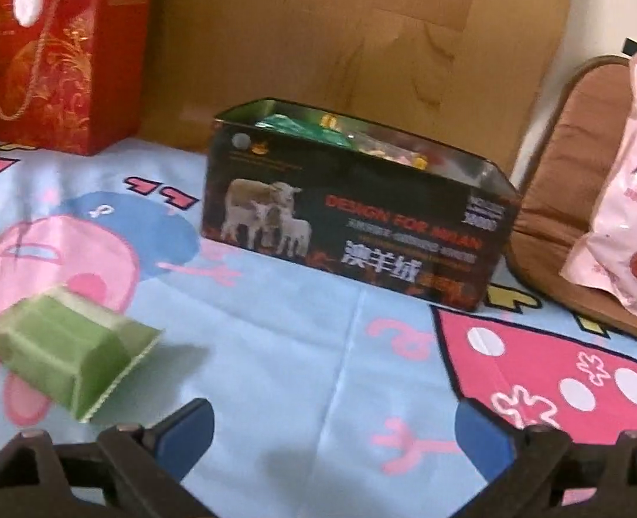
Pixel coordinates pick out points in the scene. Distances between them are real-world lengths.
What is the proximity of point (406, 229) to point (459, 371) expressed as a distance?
0.296 ft

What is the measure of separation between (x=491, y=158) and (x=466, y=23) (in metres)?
0.141

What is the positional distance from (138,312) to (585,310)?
1.067 ft

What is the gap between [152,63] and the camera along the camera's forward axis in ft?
1.429

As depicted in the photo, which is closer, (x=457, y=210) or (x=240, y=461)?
(x=240, y=461)

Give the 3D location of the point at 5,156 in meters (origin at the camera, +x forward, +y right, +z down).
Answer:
(0.348, -0.313, -0.111)

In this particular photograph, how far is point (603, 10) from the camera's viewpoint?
12.16 inches

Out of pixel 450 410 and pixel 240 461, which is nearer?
pixel 240 461

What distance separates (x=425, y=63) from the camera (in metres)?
0.380

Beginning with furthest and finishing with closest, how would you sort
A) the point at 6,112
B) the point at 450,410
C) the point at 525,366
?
the point at 6,112, the point at 525,366, the point at 450,410

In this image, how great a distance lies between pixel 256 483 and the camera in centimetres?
14.8

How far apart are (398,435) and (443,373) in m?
0.054

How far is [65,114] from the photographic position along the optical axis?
1.205ft

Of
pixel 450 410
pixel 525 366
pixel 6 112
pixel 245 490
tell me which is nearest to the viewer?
pixel 245 490

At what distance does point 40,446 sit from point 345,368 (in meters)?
0.157

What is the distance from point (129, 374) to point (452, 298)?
200 mm

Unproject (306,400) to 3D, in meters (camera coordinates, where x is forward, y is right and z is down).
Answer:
(0.188, -0.005, 0.063)

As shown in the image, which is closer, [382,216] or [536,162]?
[382,216]

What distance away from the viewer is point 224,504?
138 mm

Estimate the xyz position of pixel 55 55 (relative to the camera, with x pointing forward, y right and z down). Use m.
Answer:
(0.336, -0.254, -0.204)

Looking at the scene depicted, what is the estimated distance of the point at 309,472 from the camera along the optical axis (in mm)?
157

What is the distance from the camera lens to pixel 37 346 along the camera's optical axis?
0.513 feet

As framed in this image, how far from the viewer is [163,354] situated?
0.195 metres
